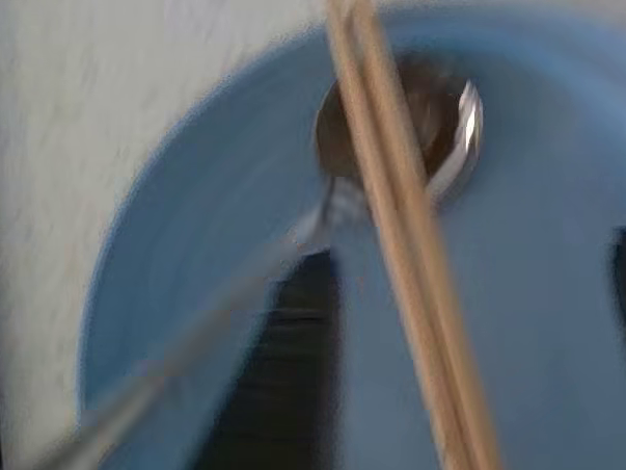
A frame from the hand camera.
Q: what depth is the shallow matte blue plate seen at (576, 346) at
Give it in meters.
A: Approximately 0.193 meters
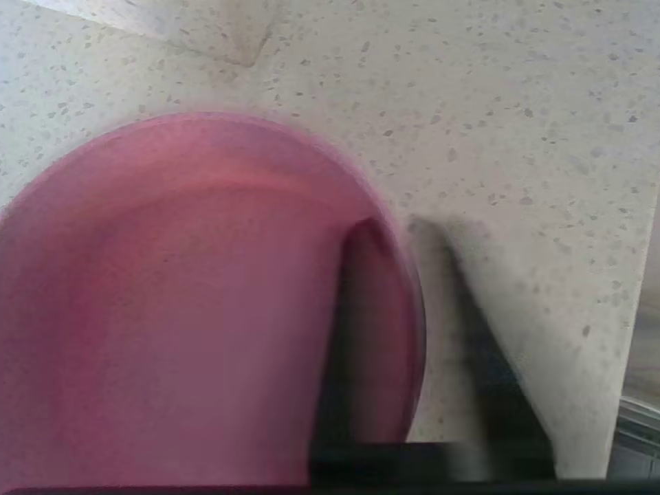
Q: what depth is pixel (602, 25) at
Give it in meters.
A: Approximately 0.205 meters
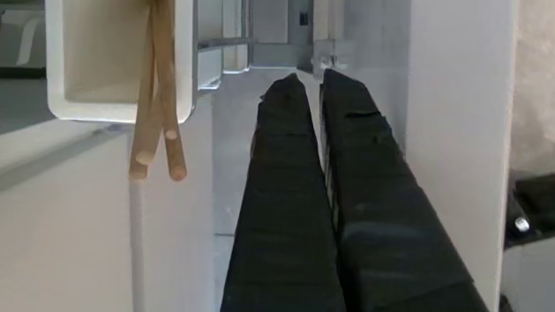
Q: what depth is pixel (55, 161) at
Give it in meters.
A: Approximately 0.349 meters
